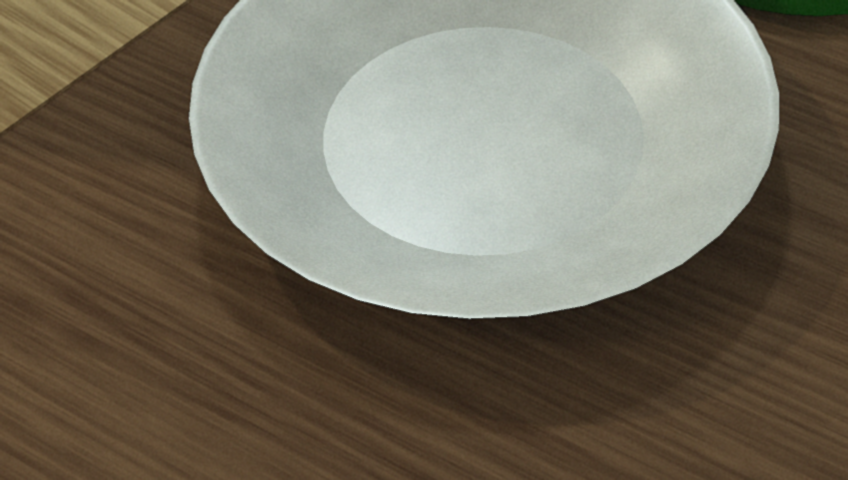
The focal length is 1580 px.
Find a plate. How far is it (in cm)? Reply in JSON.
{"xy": [483, 143], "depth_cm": 45.0}
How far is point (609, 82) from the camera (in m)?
0.46
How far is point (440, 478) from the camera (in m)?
0.38
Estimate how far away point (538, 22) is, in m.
0.48
